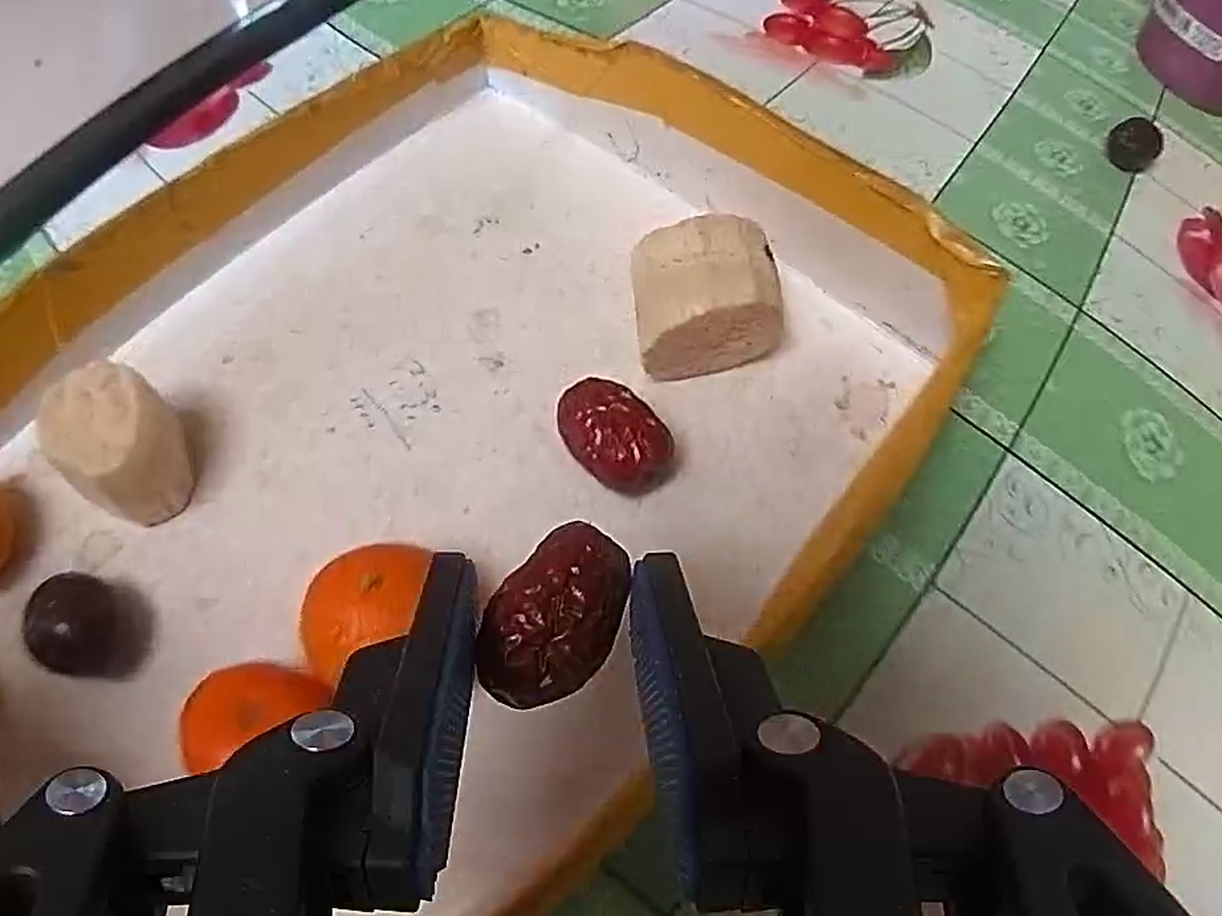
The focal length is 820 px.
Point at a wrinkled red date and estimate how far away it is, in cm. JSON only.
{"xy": [546, 632], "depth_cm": 11.6}
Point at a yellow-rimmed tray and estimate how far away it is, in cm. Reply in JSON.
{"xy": [369, 298], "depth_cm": 22.4}
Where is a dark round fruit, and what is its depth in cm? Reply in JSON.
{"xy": [68, 627], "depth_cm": 15.5}
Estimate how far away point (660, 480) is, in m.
0.188
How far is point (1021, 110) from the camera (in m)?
0.262
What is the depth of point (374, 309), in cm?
22.2
